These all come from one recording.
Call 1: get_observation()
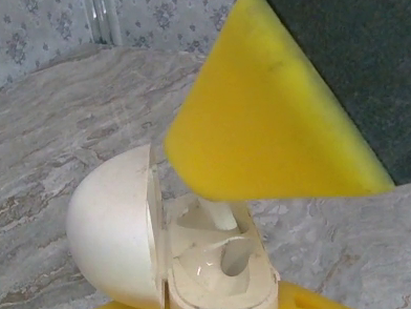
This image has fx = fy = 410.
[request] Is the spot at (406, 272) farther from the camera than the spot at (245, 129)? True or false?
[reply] True
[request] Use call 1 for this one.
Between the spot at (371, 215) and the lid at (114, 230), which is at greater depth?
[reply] The spot at (371, 215)
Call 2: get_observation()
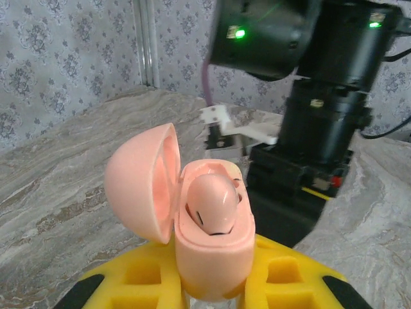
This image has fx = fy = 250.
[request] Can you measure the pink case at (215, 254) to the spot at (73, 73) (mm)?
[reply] About 629 millimeters
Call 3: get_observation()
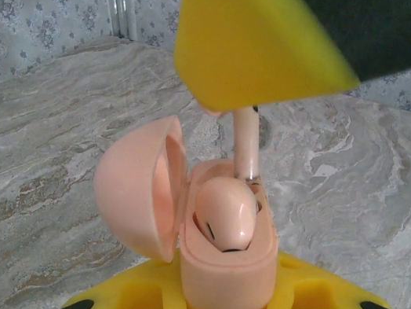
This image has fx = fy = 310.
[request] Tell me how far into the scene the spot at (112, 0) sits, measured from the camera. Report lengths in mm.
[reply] About 688 millimeters
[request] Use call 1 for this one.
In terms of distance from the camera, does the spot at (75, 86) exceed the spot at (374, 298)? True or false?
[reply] True
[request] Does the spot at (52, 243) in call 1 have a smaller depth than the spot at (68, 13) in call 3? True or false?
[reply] True
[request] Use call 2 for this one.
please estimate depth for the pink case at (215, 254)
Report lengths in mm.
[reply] About 56 millimeters
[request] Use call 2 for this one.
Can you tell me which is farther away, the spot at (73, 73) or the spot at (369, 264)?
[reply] The spot at (73, 73)
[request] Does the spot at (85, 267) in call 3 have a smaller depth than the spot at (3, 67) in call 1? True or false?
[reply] True
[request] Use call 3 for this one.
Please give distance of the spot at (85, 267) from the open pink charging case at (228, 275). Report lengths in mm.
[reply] About 249 millimeters
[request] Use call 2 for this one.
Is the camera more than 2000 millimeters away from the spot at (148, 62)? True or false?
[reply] False
